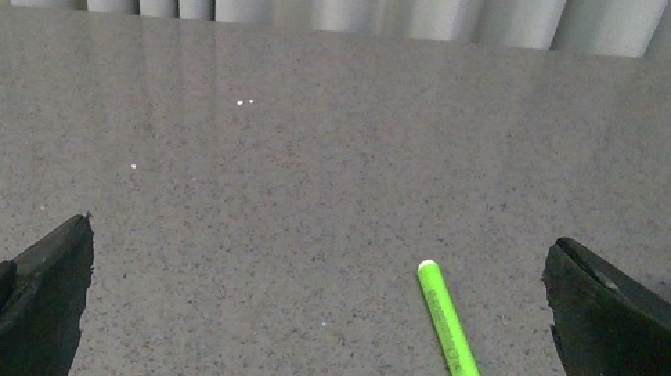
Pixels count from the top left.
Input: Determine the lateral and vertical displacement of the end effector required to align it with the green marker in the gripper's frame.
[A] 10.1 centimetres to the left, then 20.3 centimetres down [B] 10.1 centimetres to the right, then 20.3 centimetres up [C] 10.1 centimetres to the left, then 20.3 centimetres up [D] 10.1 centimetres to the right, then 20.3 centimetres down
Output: D
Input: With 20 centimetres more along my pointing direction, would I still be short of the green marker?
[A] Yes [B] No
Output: B
